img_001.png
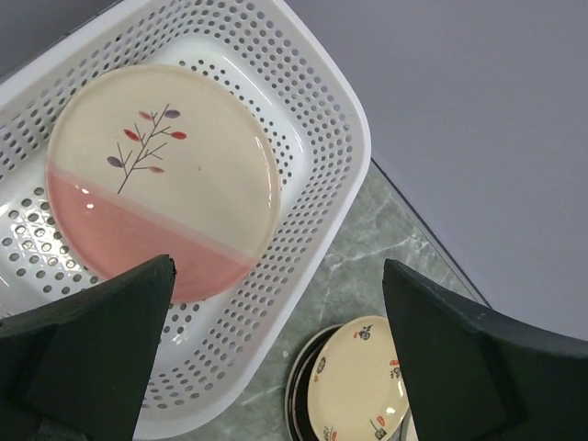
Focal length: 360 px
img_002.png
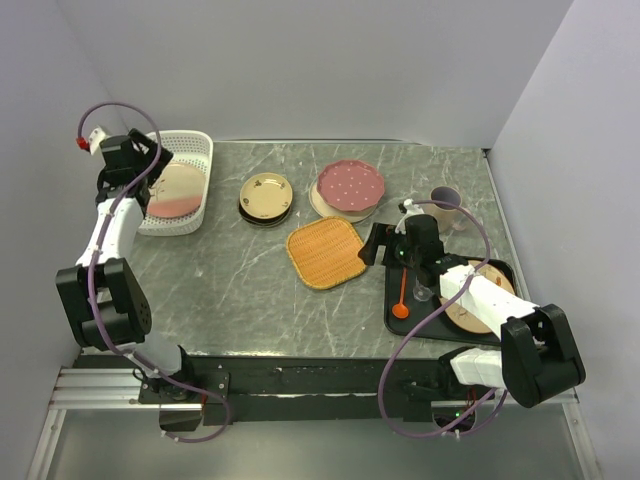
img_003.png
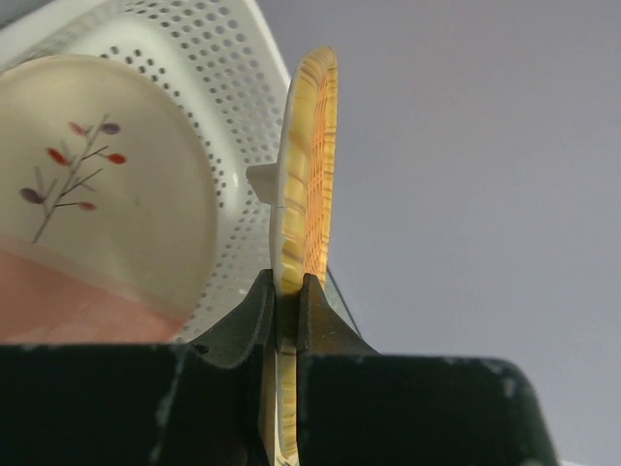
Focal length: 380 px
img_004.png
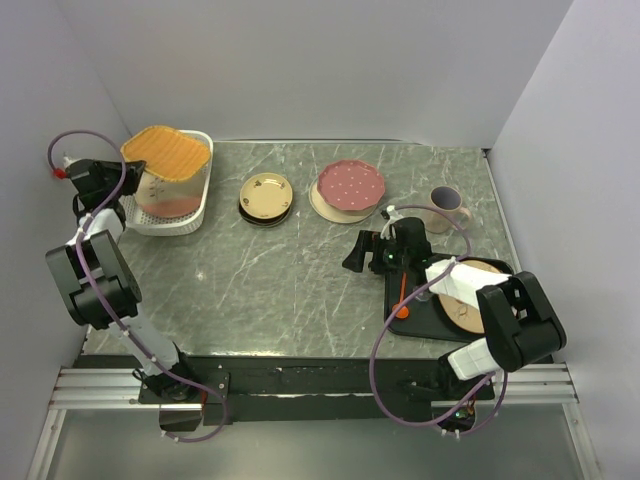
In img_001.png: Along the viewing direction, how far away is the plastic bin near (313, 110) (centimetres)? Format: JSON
{"result_cm": 40.1}
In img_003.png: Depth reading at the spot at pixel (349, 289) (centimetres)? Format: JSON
{"result_cm": 68.0}
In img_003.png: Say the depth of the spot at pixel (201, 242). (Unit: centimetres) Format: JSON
{"result_cm": 33.9}
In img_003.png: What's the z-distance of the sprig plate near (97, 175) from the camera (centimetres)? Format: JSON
{"result_cm": 24.2}
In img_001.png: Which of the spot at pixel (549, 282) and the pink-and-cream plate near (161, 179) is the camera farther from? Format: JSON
{"result": "spot at pixel (549, 282)"}
